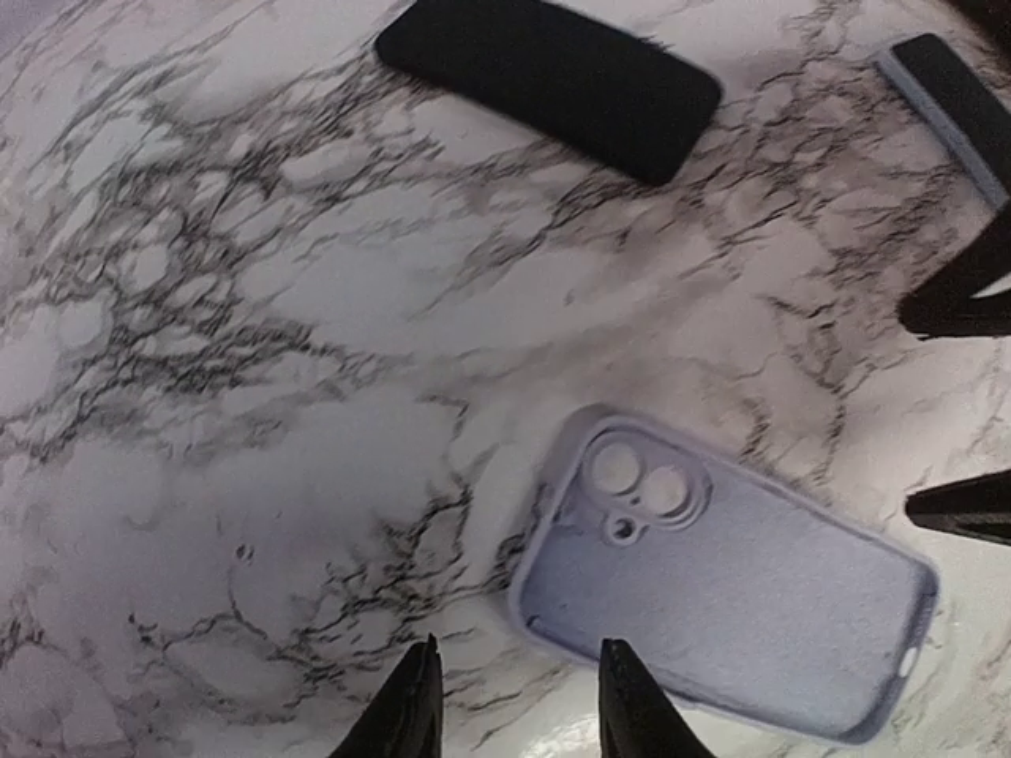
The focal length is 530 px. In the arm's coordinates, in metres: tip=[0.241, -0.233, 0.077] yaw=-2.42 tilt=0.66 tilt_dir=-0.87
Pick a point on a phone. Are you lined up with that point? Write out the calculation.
Phone: at (553, 81)
Spot straight below the gripper: (519, 607)
Offset right in the picture ≈ 0.018 m
Offset up in the picture ≈ 0.197 m
Picture right, in the arm's axes = (cos(yaw), sin(yaw)) = (cos(-2.42), sin(-2.42)) = (-0.751, -0.661)
Picture up, in the arm's axes = (-sin(yaw), cos(yaw)) = (0.661, -0.751)
Move = offset right · picture right + offset up · picture up = 0.018 · (-0.751, -0.661) + 0.197 · (0.661, -0.751) = (0.117, -0.160) m
Goal = tip + move = (0.241, -0.233) + (0.117, -0.160) = (0.358, -0.393) m
Distance to move = √(0.117² + (-0.160)²) = 0.198 m
Lined up (within 0.02 m)? 0.198 ≥ 0.02, so no
